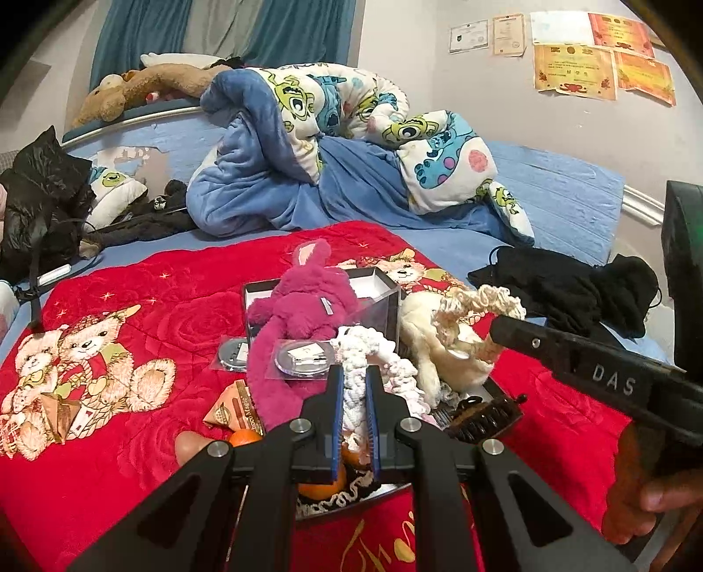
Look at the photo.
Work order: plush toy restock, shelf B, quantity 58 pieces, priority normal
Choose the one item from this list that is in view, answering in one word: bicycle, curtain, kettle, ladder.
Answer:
Curtain
The magenta plush rabbit located at x=307, y=298 — depth, in centimeters?
Answer:
27.0
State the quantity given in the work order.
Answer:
58 pieces
What depth does the camera see the cream scrunchie located at x=477, y=303 at, in centimeters?
Answer:
15.8
How much distance lies between the spot located at x=483, y=418 and the spot at pixel x=388, y=160, point to point, in centimeters?
Answer:
87.5
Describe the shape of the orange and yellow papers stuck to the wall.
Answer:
Flat rectangles
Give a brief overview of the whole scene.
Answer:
A bed is covered with a bright bedspread decorated with cartoon bears, and an open box of mixed items, including soft toys, sits on it. Bunched-up bedding and dark clothes lie farther back, with curtains and papers on the wall behind. Black gripper jaws reach in from the bottom, and a hand is visible at the right.
